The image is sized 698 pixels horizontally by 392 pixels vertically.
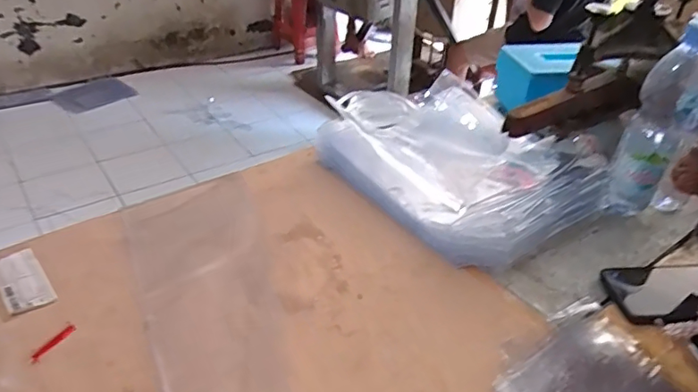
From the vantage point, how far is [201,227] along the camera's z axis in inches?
22.92

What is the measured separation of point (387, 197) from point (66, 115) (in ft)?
8.079

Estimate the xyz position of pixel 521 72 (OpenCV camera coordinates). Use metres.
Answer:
(0.285, -0.201, 0.825)

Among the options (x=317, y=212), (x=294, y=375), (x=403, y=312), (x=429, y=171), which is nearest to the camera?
(x=294, y=375)

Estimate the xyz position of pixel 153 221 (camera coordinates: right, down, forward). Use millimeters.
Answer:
(-225, 32, 603)

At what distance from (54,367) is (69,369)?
1.2 centimetres

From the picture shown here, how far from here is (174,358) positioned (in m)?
0.451

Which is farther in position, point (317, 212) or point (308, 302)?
point (317, 212)

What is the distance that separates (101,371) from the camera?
0.441m

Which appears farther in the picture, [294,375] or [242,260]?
[242,260]

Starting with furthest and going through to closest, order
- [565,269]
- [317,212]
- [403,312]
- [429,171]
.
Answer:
[429,171] → [317,212] → [565,269] → [403,312]

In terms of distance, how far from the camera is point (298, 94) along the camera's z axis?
288.5 cm

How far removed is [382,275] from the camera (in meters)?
0.542

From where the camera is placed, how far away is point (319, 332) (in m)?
0.470

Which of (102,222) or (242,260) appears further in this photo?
(102,222)

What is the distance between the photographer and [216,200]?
62.1 centimetres

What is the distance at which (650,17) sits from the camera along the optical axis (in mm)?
671

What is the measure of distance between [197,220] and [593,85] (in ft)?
1.802

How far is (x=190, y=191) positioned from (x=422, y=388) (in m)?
0.390

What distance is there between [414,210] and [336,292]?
0.443 ft

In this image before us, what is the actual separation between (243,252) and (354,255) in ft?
0.396

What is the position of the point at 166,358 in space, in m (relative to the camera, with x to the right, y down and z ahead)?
(-0.161, 0.145, 0.452)

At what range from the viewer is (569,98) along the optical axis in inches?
25.96
